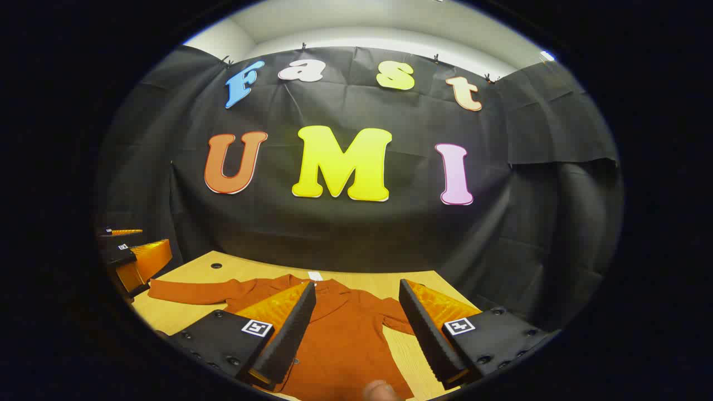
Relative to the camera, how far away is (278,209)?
0.644 meters

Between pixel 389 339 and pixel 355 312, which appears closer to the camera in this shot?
pixel 389 339

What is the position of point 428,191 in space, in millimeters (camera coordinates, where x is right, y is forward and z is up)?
(300, 713, 64)

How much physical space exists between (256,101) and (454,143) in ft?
3.063

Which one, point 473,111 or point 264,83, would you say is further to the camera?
point 473,111

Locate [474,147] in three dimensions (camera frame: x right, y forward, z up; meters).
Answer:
(0.591, 0.720, 0.329)

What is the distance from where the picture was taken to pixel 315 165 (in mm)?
645

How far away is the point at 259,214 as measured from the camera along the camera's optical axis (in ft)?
2.076

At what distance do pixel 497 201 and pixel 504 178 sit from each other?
16.2 centimetres

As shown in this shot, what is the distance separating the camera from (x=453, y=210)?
737mm

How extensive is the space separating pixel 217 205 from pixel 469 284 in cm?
134.9

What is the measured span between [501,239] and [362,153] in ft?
2.896

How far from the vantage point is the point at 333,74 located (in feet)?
2.013

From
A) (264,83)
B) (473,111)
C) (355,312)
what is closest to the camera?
(355,312)

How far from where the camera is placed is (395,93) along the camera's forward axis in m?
0.651

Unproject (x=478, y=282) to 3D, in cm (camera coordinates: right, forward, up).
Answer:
(69.9, 76.8, -50.7)

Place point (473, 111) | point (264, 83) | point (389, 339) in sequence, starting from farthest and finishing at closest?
1. point (473, 111)
2. point (264, 83)
3. point (389, 339)

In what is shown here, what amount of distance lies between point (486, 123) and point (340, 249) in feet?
3.542

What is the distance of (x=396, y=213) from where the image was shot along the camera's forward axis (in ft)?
2.293

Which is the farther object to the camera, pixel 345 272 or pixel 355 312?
pixel 345 272

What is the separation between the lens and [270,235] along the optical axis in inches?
25.69

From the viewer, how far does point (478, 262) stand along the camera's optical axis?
2.545 ft

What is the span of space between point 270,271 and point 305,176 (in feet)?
1.466
